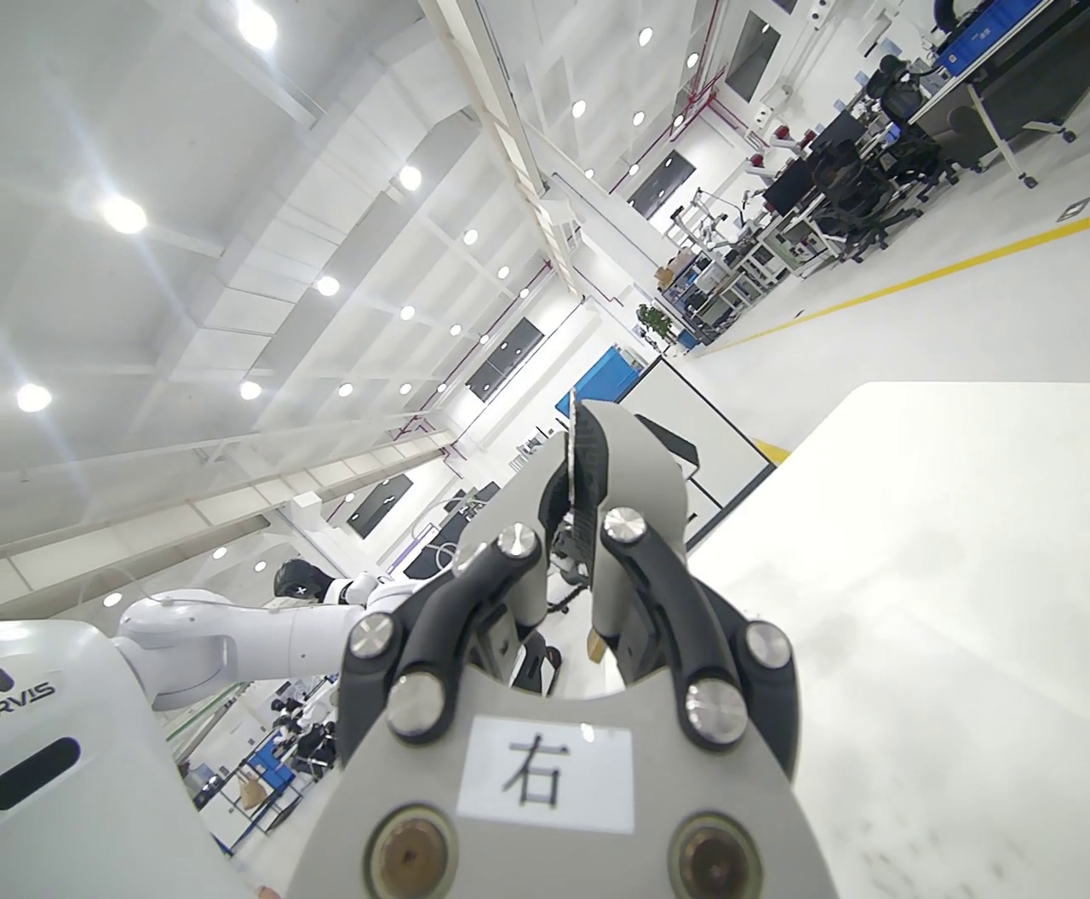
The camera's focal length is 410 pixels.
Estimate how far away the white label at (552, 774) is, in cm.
5.3
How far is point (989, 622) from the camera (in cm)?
24.7
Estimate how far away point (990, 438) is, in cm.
34.9
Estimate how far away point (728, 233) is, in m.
6.045
